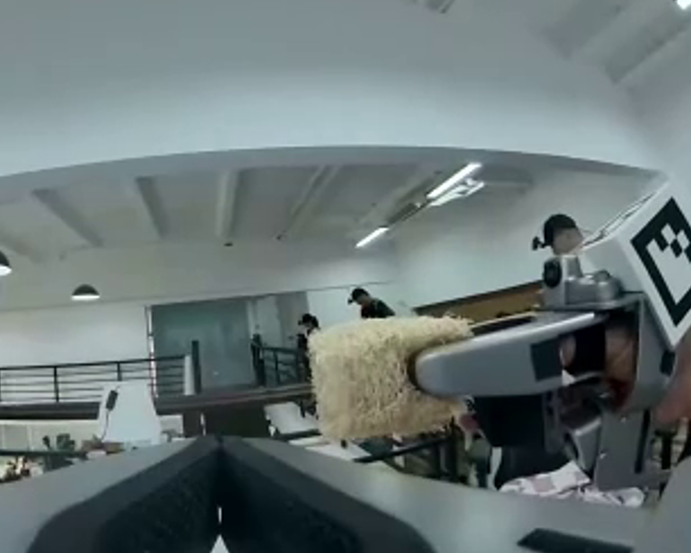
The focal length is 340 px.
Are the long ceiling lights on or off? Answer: They are on
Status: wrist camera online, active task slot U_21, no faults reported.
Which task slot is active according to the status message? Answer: The active task slot is U_21.
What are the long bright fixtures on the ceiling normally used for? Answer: They are used to light the room.
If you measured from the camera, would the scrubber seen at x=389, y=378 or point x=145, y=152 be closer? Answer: the scrubber seen at x=389, y=378
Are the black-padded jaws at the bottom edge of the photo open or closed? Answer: Closed
